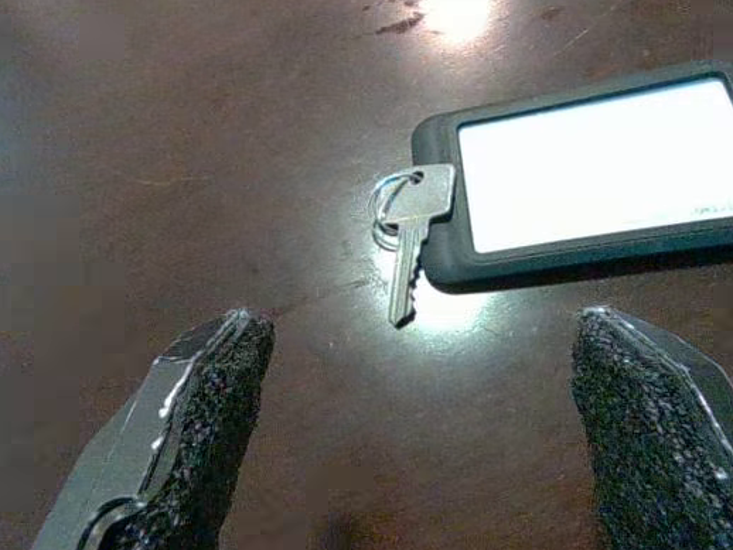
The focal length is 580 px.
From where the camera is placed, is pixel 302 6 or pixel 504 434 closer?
pixel 504 434

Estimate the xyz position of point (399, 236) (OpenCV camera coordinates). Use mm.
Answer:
(11, -13, 195)

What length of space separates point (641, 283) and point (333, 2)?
0.630 feet

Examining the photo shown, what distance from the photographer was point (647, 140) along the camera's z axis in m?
0.19

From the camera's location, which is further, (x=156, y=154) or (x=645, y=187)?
(x=156, y=154)

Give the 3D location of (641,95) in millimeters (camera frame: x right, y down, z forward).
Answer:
(94, -62, 196)

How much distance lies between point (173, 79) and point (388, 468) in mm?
210

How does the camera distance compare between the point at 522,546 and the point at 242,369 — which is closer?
the point at 242,369

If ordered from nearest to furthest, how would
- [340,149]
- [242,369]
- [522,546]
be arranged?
[242,369] < [522,546] < [340,149]

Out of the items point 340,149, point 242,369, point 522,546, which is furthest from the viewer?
point 340,149

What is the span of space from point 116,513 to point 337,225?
152 millimetres

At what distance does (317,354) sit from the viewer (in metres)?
0.19

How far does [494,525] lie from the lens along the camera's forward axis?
6.00 inches

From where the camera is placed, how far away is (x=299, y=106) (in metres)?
0.24

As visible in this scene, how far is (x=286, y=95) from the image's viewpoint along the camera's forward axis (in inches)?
9.83

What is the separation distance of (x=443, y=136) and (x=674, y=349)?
0.14 metres

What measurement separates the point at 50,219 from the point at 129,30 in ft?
0.39

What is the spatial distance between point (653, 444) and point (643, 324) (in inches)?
0.97

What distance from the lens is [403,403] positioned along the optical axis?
0.17 m

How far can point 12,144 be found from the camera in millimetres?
279

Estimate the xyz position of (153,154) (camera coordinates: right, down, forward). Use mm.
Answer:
(-95, -54, 253)

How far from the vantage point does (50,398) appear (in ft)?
0.68

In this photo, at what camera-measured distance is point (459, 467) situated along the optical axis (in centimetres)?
16.1
